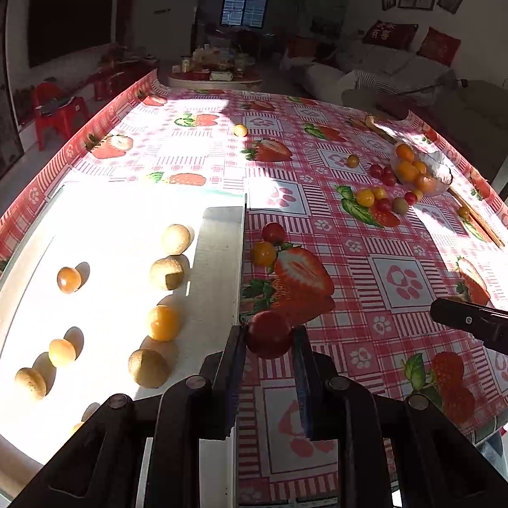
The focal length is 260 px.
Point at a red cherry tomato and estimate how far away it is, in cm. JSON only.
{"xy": [269, 340], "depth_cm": 11.3}
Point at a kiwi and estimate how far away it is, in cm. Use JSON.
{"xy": [166, 272], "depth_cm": 18.0}
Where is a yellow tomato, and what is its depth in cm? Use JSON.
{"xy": [365, 198], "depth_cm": 30.8}
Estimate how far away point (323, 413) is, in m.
0.07
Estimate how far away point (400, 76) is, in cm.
156.1
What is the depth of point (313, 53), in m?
2.71
